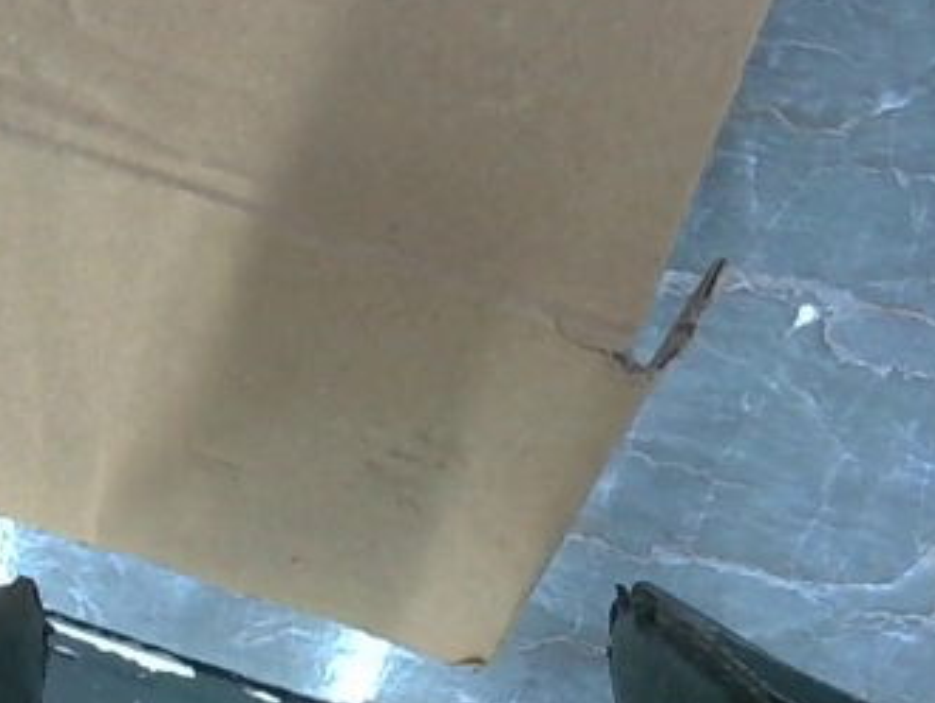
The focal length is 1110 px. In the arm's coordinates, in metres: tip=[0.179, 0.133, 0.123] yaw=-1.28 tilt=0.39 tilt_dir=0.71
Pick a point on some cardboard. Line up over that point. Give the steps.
Cardboard: pixel (196, 185)
Where the gripper would land: (336, 568)
Error right in the image ≈ -0.017 m
Error up in the image ≈ 0.054 m
Image right, in the arm's axes = (cos(yaw), sin(yaw)) = (cos(-1.28), sin(-1.28)) = (0.287, -0.958)
Image up, in the arm's axes = (-sin(yaw), cos(yaw)) = (0.958, 0.287)
Move = error right · image right + error up · image up = -0.017 · (0.287, -0.958) + 0.054 · (0.958, 0.287) = (0.047, 0.032) m
Target = tip + move = (0.179, 0.133) + (0.047, 0.032) = (0.226, 0.165) m
Distance to move = √(0.047² + 0.032²) = 0.057 m
Lined up before moving (within 0.02 m)? 0.057 ≥ 0.02, so no
